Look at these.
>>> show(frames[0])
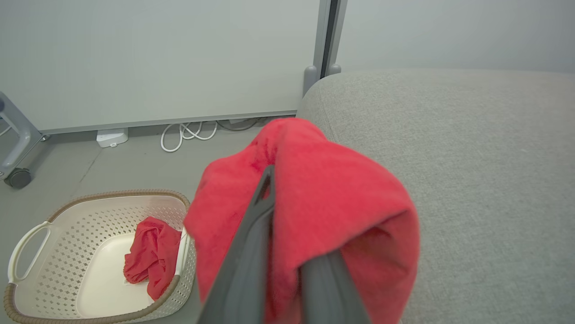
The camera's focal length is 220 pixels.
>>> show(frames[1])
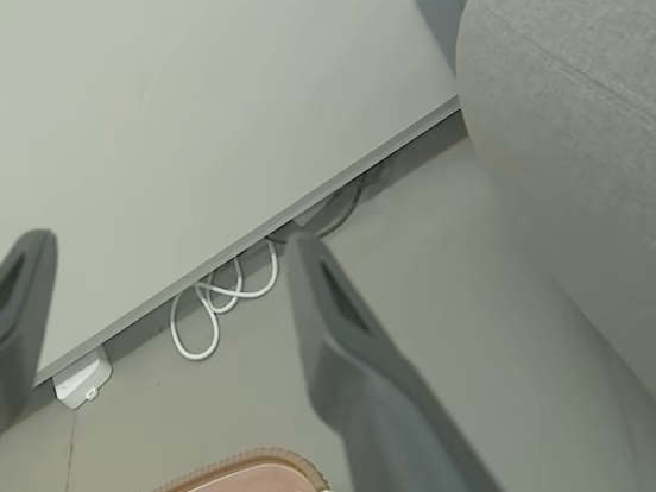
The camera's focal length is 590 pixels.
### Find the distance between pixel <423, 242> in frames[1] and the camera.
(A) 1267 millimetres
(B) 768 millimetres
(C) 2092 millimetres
(B) 768 millimetres

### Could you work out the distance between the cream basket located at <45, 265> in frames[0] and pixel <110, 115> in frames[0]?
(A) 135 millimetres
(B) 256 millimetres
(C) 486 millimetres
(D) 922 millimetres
(C) 486 millimetres

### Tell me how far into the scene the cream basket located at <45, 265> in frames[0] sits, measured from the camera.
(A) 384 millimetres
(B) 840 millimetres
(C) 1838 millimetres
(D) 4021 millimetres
(A) 384 millimetres

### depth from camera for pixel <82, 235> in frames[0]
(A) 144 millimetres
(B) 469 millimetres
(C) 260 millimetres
(B) 469 millimetres

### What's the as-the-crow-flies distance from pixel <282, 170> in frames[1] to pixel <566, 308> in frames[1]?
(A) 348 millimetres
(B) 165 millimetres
(A) 348 millimetres

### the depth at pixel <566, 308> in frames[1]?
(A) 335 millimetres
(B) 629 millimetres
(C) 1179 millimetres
(B) 629 millimetres

